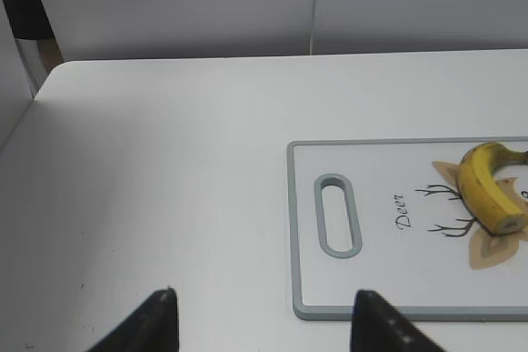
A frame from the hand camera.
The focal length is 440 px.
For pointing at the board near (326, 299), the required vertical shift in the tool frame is down.
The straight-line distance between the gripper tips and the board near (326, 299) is 279 millimeters.
